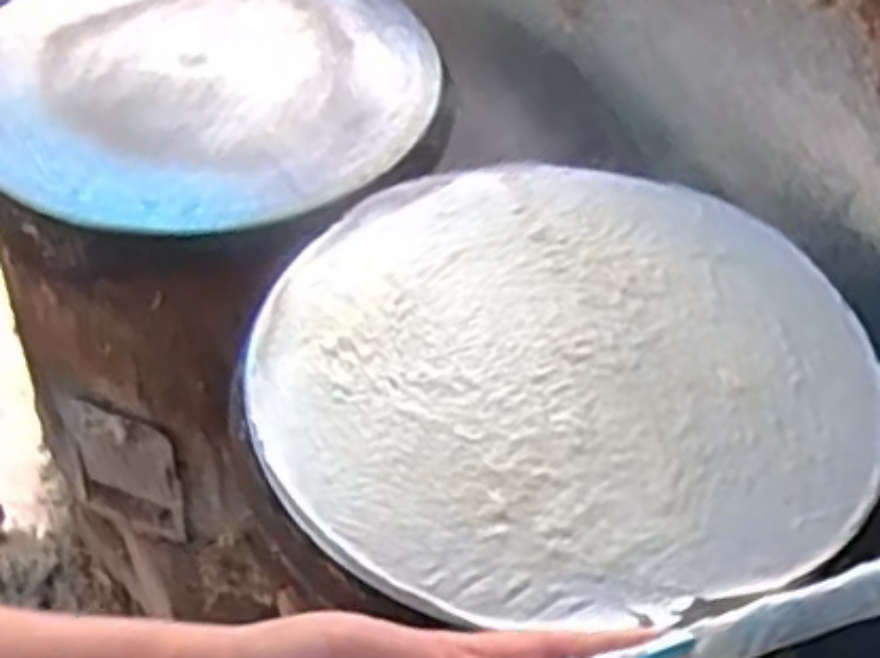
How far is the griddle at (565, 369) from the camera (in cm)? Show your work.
Opposite edges: (237, 396), (879, 396)
True span ≈ 39.5 cm
Span in pixels = 879 - 237 = 642 px
Focal length ≈ 1190 px
Depth = focal length * true span / span in pixels = 1190 * 39.5 / 642 = 73.2 cm
